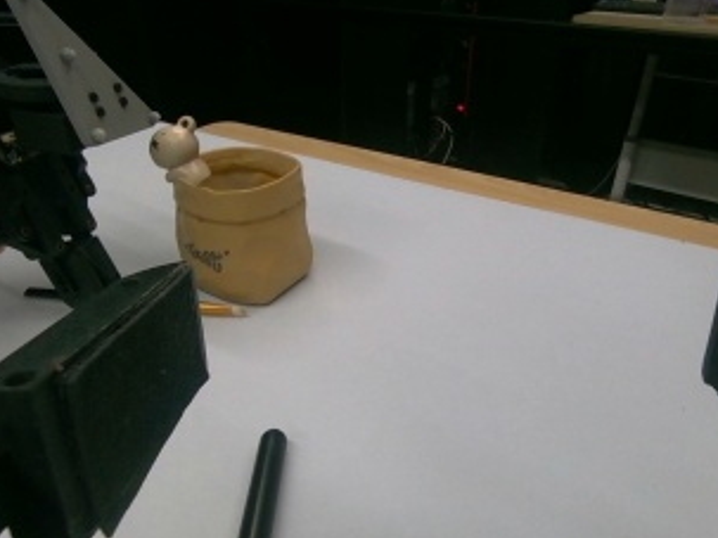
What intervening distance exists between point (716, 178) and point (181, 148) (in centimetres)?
160.4

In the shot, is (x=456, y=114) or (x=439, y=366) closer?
(x=439, y=366)

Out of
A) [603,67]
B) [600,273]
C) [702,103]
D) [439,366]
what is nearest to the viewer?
[439,366]

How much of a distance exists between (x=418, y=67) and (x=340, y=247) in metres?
1.59

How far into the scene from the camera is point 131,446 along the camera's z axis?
6.9cm

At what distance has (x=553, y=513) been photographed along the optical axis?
0.20 meters

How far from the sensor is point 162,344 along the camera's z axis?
75mm

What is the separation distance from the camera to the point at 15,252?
39.5 cm

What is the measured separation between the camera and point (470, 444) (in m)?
0.23

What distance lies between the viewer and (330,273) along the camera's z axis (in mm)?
353

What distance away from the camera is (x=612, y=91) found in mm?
1546

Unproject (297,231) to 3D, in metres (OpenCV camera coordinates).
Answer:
(-0.037, -0.023, 0.320)

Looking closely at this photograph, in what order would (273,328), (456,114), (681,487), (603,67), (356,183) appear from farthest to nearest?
(456,114) → (603,67) → (356,183) → (273,328) → (681,487)

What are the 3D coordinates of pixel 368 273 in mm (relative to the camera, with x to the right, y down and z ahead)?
(7, 3, 351)

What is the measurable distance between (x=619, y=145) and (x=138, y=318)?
1.78 m

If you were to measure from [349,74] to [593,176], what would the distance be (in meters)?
0.88

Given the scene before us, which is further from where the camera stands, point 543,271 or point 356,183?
point 356,183

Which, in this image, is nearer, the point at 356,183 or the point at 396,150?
the point at 356,183

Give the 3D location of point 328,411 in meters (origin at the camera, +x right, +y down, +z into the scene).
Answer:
(-0.014, 0.068, 0.249)

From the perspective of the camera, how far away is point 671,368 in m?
0.26

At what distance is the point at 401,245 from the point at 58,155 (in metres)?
0.22

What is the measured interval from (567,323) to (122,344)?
0.904 ft

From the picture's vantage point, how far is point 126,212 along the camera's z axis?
448mm
